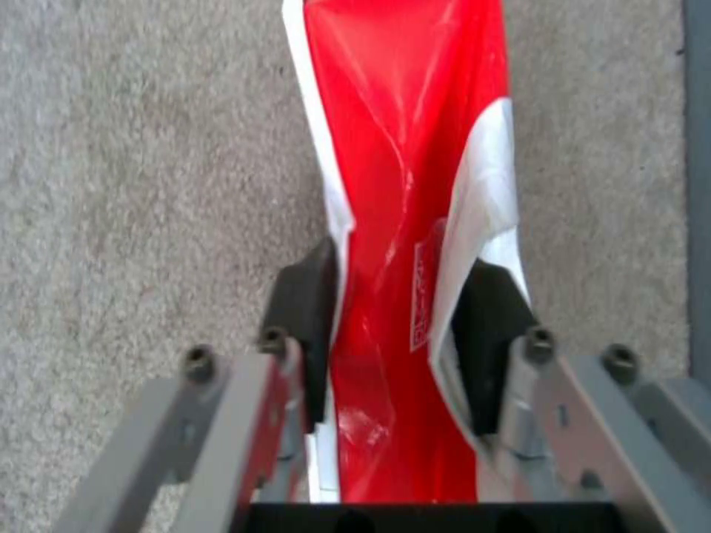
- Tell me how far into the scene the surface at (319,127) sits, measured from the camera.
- Approximately 12.8 cm
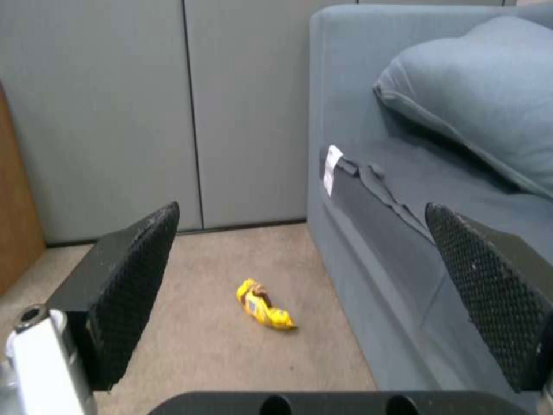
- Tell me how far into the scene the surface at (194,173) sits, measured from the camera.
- Approximately 106.5 cm
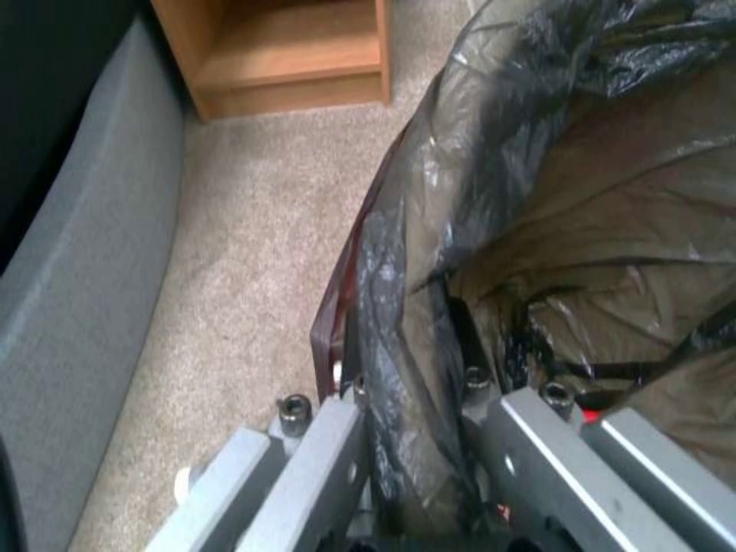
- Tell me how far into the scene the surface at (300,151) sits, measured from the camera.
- Approximately 73.1 cm
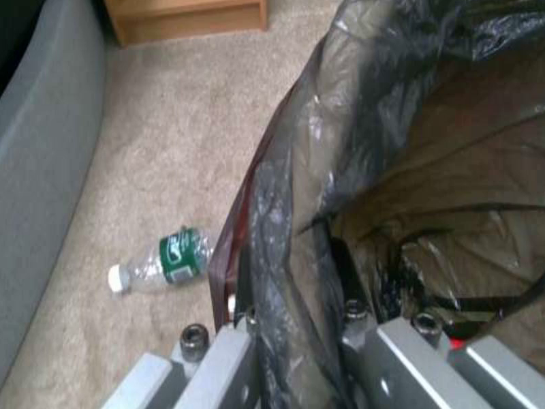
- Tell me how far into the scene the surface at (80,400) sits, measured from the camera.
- Approximately 50.3 cm
